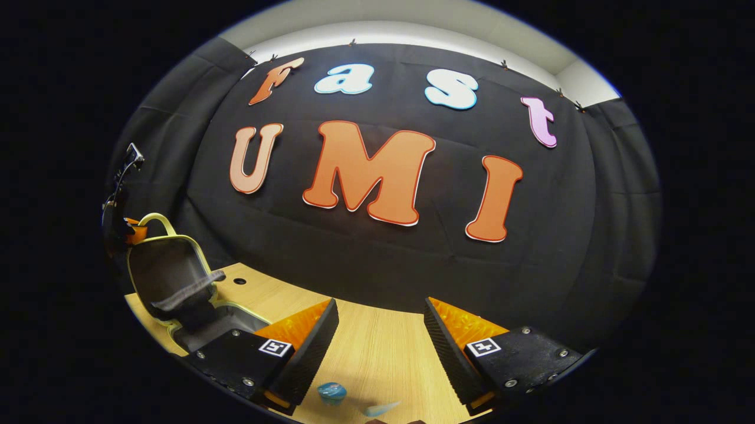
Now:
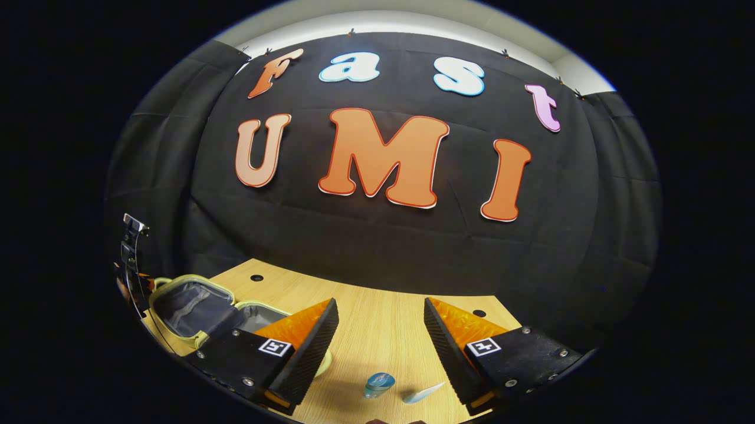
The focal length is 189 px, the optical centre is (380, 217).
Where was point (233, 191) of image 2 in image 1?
[226, 195]
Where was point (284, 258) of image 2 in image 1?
[267, 265]
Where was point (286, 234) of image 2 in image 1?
[270, 242]
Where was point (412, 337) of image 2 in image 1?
[384, 353]
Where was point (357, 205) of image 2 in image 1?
[339, 219]
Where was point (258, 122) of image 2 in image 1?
[254, 130]
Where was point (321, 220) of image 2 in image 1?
[304, 231]
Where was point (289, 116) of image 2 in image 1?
[281, 126]
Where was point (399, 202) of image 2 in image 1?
[379, 218]
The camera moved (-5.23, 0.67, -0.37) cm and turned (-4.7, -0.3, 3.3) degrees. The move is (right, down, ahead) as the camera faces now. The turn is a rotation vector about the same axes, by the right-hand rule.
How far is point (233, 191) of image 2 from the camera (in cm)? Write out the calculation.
Same point in image 1: (226, 195)
Lens distortion: too large to triangulate
Depth ~ 57.4 cm
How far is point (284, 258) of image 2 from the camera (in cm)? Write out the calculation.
Same point in image 1: (267, 265)
Lens distortion: too large to triangulate
Depth ~ 63.6 cm
